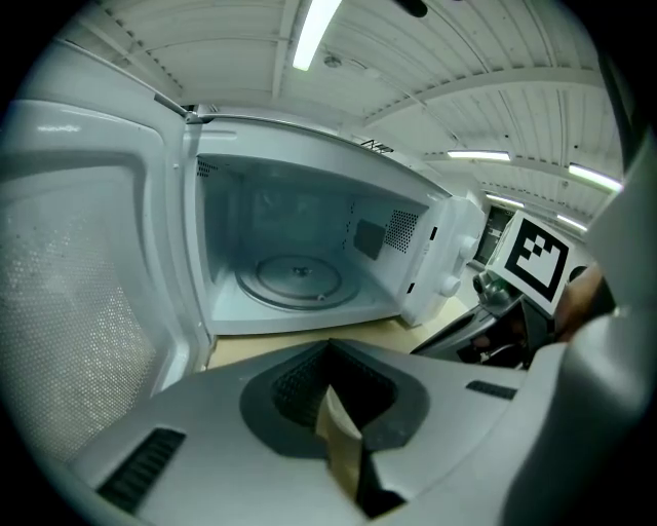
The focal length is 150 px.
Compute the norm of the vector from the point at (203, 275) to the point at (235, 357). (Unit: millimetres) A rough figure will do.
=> 116
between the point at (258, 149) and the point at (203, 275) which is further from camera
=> point at (203, 275)
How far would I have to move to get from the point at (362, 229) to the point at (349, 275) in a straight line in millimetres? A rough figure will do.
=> 116
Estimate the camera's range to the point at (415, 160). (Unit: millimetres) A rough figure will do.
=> 3441
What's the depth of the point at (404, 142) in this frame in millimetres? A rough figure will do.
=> 3074
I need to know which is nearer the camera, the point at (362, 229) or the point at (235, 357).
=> point at (235, 357)
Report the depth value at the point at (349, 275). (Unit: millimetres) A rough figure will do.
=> 339
